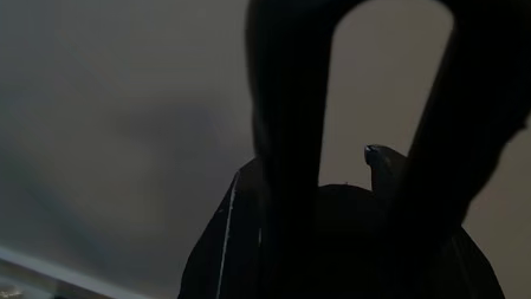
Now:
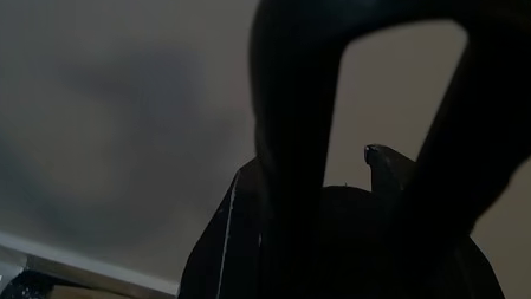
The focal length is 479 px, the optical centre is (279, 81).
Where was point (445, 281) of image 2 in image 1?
on the gripper
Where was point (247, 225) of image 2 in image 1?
on the gripper
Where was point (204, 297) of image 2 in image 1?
on the gripper
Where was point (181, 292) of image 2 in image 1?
on the gripper
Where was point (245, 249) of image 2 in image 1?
on the gripper
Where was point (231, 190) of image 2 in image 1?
on the gripper
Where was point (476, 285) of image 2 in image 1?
on the gripper
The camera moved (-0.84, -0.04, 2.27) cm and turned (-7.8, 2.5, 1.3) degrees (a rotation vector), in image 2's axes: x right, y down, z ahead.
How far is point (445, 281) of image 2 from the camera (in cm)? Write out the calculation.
Match in image 1: it moves with the camera, so can't triangulate
Depth by eye ≈ 7.1 cm
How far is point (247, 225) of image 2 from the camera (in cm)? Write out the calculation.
Match in image 1: it moves with the camera, so can't triangulate
Depth by eye ≈ 7.7 cm
